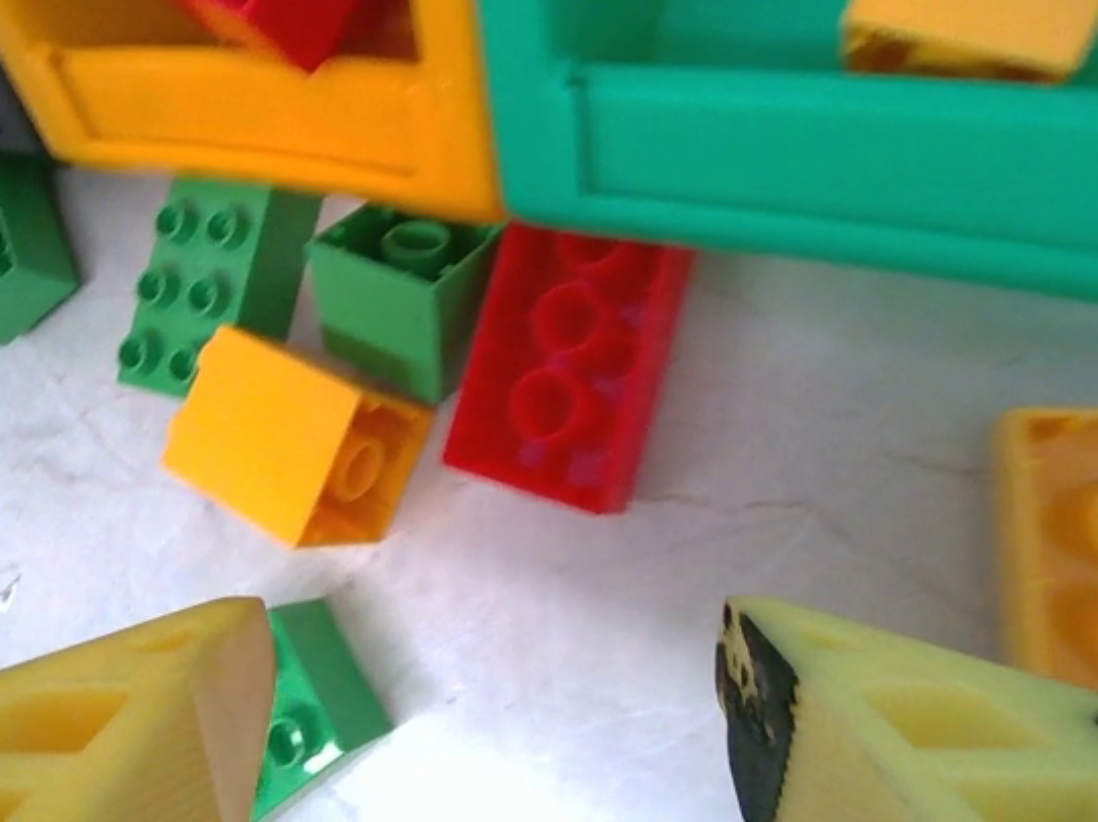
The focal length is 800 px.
1. If the orange lego at (x=308, y=452) tows the red lego at (x=582, y=310) behind it, which way is the pair heading in the image, right or left?
left
2. Would a gripper moving from the red lego at (x=582, y=310) to the orange lego at (x=308, y=452) need to go leftward in the frame?
yes
